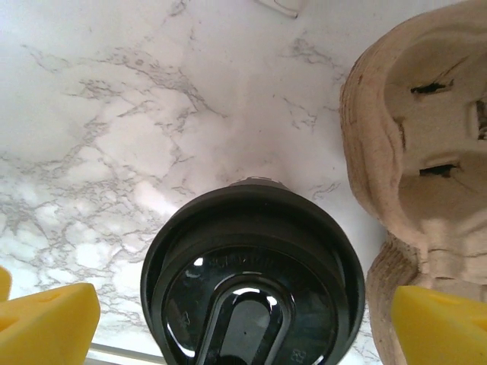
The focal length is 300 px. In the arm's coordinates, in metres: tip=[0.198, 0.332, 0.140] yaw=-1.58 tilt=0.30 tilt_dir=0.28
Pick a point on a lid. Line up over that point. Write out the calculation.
Lid: at (251, 258)
Where the gripper would land: (246, 290)
Error right in the image ≈ 0.002 m
Error up in the image ≈ 0.011 m
Image right, in the arm's axes = (cos(yaw), sin(yaw)) = (cos(-1.58), sin(-1.58)) = (-0.009, -1.000)
Image up, in the arm's axes = (-sin(yaw), cos(yaw)) = (1.000, -0.009)
Move = error right × image right + error up × image up = 0.002 × (-0.009, -1.000) + 0.011 × (1.000, -0.009) = (0.011, -0.002) m
Goal = tip + move = (0.198, 0.332) + (0.011, -0.002) = (0.209, 0.330) m
Length of the move = √(0.011² + (-0.002)²) = 0.011 m
Lined up before moving (within 0.02 m)? 0.011 < 0.02, so yes
